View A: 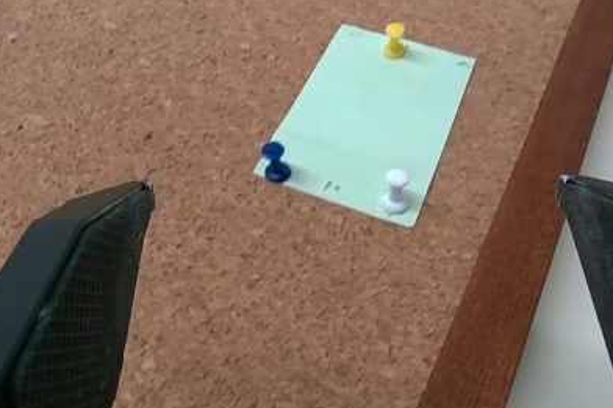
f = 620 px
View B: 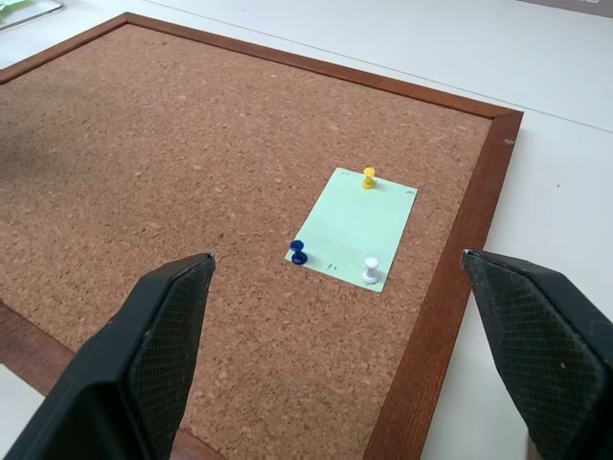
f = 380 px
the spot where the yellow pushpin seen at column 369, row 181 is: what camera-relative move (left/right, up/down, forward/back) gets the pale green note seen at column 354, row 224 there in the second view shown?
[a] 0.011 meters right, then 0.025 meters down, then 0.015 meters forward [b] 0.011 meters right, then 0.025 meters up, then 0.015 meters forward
b
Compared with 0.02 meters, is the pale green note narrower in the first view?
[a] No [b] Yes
a
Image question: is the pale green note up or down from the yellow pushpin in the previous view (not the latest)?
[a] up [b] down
b
